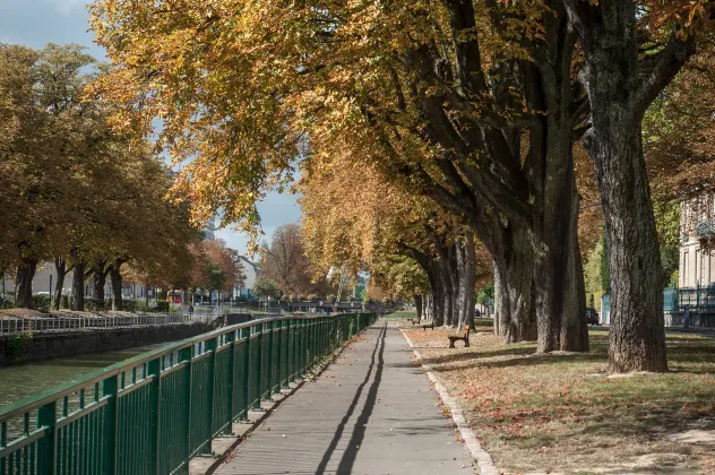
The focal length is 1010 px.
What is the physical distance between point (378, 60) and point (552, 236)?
7.55 m

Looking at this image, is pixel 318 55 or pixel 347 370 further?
pixel 347 370

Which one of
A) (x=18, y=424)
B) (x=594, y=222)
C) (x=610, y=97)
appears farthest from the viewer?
(x=594, y=222)

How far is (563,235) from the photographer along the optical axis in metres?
22.6

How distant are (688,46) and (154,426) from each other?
412 inches

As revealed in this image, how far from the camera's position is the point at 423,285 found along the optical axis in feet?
253

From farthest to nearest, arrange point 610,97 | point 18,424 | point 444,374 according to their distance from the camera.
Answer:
point 444,374, point 610,97, point 18,424

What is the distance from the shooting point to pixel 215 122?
22.3 m

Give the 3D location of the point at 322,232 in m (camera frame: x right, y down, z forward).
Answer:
(-1.78, -0.26, 52.41)

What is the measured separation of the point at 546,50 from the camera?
21.2 meters

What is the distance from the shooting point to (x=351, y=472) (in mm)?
9484

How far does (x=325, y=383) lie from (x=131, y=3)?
30.0ft

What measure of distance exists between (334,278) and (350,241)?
16.1 meters

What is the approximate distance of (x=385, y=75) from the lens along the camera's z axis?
62.9ft

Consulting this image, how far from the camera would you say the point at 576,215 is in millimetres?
23234

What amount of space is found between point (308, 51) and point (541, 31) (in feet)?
17.5

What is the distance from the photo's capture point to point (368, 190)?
36531 mm

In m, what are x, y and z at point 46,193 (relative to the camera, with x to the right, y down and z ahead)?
(-13.46, -1.89, 43.97)

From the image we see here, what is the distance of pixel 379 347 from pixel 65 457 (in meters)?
32.5

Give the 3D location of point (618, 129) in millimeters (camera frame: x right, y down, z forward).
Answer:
(3983, -1650, 15500)

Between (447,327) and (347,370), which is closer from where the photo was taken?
(347,370)

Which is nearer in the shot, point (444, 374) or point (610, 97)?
point (610, 97)

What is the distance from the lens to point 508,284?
2700 centimetres
